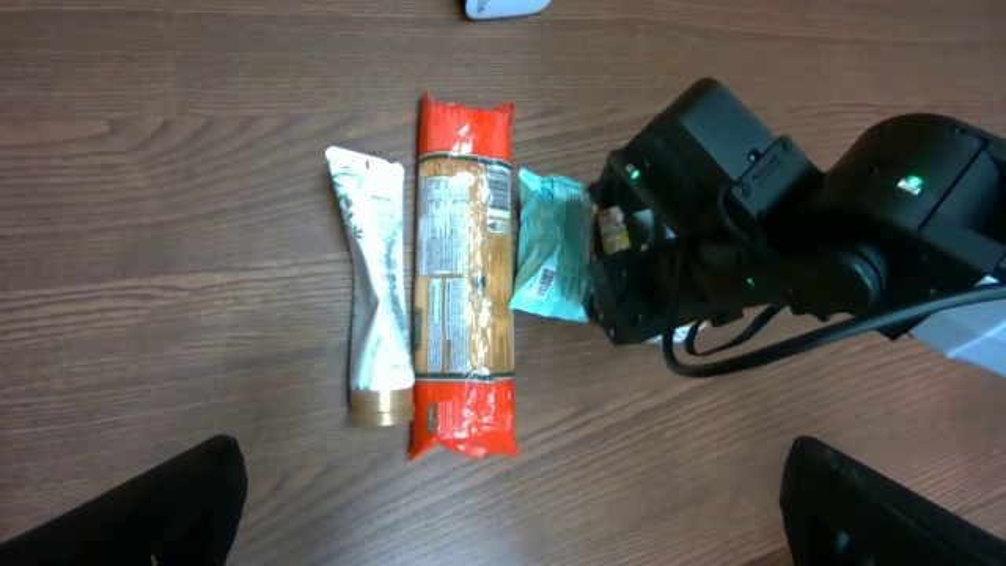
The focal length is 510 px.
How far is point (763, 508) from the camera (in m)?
0.510
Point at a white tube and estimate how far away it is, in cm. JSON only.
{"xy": [368, 180], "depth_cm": 39.9}
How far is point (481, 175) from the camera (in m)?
0.427
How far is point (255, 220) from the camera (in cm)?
40.4
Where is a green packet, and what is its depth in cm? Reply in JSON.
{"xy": [554, 249], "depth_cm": 44.3}
